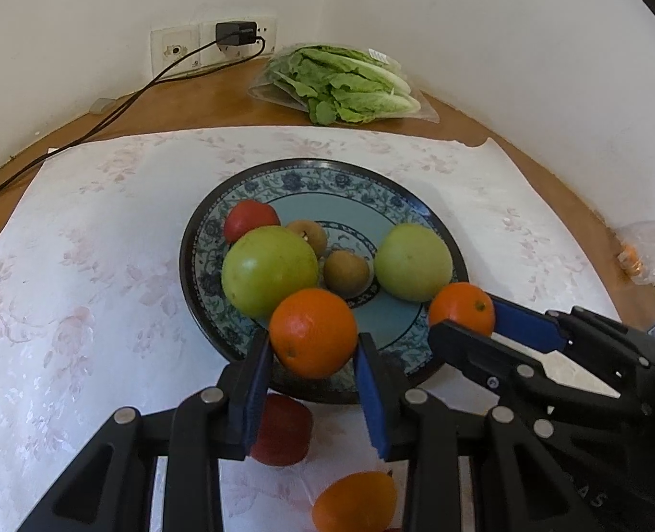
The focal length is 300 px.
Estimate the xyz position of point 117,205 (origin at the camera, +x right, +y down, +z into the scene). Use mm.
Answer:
(-159, -47, 180)

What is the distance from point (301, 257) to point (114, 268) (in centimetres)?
12.3

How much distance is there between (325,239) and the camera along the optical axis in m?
0.165

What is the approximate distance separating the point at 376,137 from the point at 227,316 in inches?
10.48

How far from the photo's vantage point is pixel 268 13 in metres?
0.408

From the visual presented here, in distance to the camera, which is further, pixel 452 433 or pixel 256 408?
pixel 256 408

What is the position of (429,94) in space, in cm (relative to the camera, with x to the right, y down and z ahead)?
(21.6, -35.5, 51.4)

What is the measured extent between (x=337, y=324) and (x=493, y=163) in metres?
0.362

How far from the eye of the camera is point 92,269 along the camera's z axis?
145 mm

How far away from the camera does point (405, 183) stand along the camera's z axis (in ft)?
0.851

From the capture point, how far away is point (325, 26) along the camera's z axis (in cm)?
52.4

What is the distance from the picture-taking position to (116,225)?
0.169m

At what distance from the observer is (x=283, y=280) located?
0.403 feet

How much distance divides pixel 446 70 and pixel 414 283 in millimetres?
539

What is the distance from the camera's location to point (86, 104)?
265 mm

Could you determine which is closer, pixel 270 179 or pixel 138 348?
pixel 138 348

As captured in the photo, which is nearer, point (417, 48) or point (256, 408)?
point (256, 408)

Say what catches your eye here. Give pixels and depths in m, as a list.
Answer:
- orange [313,333]: 0.103 m
